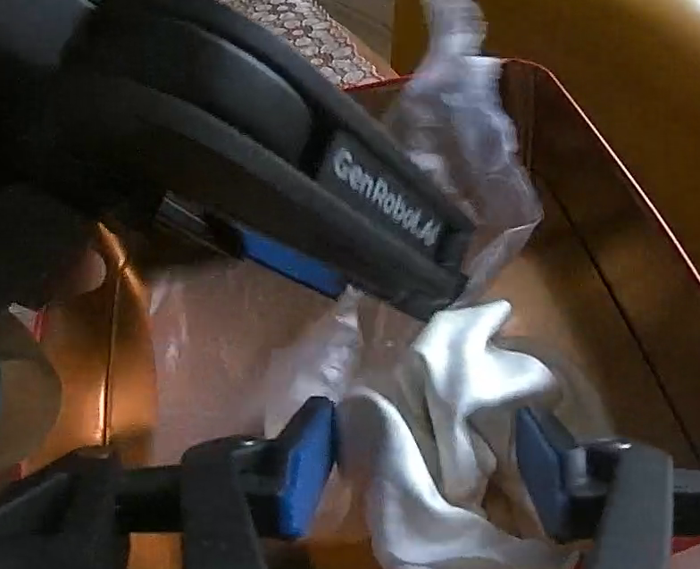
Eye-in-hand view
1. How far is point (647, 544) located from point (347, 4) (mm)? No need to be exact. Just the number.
1423
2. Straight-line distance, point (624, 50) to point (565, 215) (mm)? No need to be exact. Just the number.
334
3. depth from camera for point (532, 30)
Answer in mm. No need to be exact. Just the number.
558
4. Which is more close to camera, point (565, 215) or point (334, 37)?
point (565, 215)
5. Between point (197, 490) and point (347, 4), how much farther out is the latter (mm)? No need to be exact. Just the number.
1258
